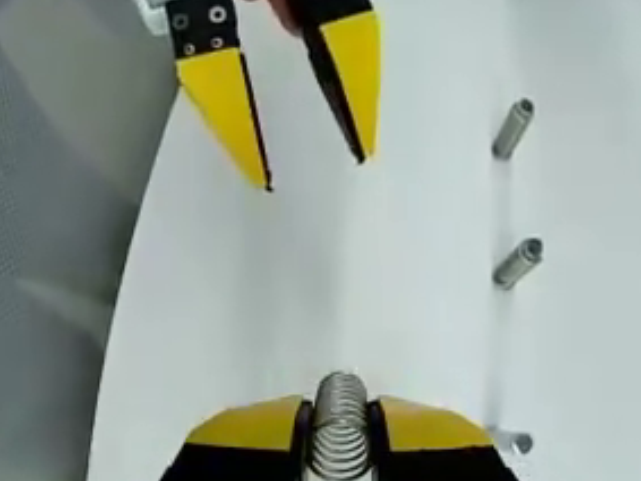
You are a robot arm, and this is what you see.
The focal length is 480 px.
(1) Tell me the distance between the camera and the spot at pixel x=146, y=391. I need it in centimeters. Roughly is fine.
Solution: It's about 28 cm away.
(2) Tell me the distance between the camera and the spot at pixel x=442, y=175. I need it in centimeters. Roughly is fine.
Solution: It's about 32 cm away.
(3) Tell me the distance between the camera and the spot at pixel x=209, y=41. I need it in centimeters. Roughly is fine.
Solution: It's about 14 cm away.
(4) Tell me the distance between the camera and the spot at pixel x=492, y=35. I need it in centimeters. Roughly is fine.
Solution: It's about 37 cm away.
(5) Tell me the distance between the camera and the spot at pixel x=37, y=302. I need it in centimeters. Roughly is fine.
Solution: It's about 32 cm away.
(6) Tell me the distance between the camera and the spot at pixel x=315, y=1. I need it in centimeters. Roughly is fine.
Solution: It's about 14 cm away.
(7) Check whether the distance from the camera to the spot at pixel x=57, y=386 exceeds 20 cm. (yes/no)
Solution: Yes.
